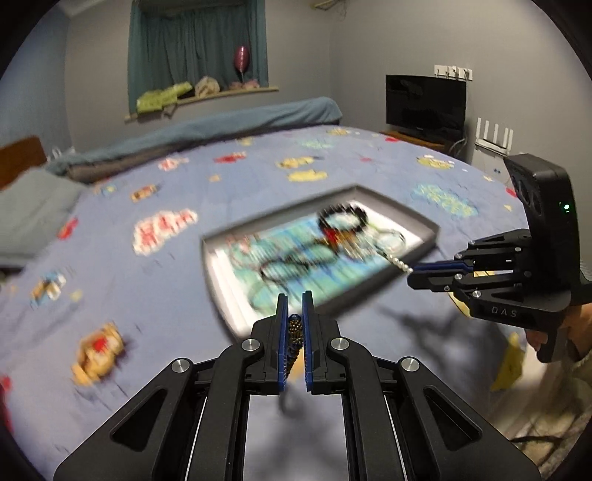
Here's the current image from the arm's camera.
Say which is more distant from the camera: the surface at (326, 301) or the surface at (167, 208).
the surface at (167, 208)
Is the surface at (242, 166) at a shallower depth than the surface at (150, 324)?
no
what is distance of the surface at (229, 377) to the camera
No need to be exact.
62 mm
